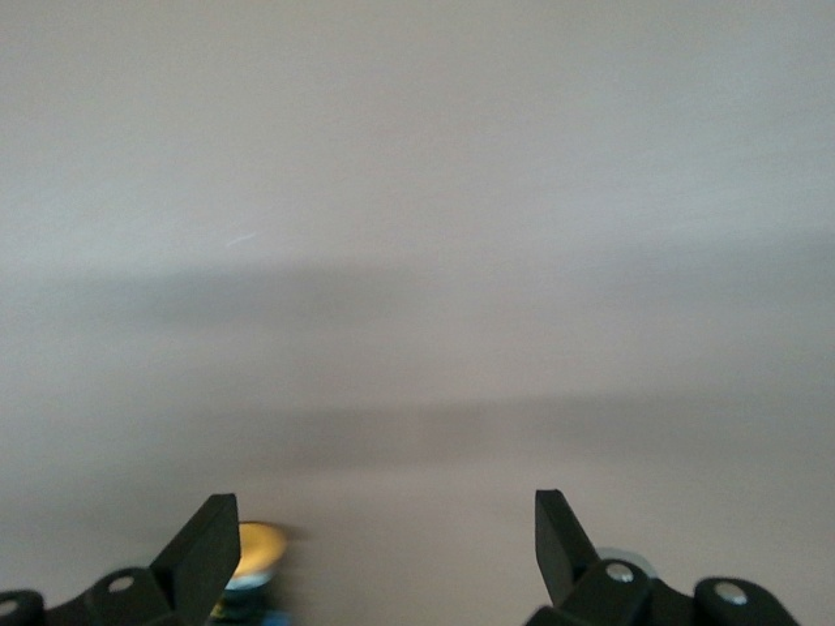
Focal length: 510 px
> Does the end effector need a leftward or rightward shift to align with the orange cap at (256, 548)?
left
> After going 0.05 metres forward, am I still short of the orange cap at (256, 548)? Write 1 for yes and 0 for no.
1
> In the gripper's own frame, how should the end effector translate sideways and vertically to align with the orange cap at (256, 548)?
0.076 metres to the left, 0.076 metres down
